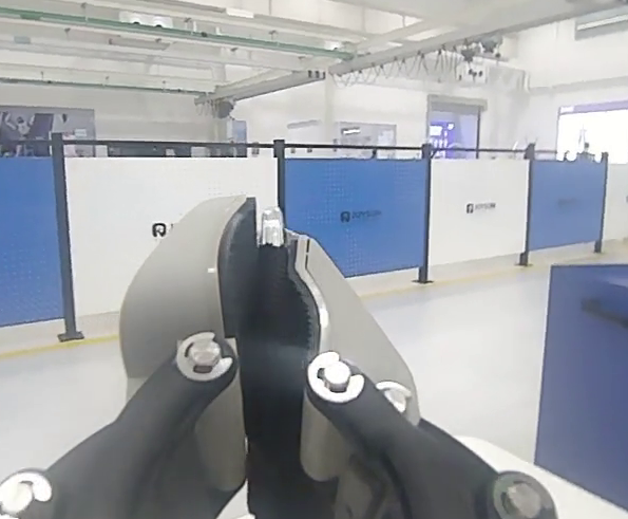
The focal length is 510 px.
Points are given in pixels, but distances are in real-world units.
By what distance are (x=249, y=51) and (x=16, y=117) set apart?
247.2 centimetres

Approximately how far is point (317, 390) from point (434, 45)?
18.671 feet

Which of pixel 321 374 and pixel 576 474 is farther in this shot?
pixel 576 474

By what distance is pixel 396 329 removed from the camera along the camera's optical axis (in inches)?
130.60

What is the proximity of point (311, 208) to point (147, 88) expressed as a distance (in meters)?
2.692

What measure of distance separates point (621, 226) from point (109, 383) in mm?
4161

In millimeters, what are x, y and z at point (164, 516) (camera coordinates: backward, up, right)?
(-80, -41, -24)

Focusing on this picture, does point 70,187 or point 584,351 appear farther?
point 70,187

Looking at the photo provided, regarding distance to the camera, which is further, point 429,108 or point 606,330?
point 429,108

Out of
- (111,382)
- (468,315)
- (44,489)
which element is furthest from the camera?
(468,315)

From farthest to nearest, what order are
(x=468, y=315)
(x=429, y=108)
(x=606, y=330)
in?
(x=429, y=108), (x=468, y=315), (x=606, y=330)

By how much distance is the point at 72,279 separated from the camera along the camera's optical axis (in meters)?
2.868

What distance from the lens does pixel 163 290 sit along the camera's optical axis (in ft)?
0.355

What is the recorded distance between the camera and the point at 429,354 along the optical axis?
2918 millimetres

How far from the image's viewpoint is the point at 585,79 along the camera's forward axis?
5.279 m

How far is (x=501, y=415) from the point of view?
2234 mm

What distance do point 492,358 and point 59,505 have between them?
3003 mm

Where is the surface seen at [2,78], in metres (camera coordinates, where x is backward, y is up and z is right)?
(-4.702, 1.805, -3.108)

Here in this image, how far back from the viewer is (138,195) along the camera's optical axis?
9.738 ft

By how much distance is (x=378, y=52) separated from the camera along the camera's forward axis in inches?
203.90

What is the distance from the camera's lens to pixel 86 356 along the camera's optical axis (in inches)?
104.08

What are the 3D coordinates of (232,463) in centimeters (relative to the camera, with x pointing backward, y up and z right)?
(-10.3, -4.2, -1.7)

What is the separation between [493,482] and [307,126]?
212.98 inches
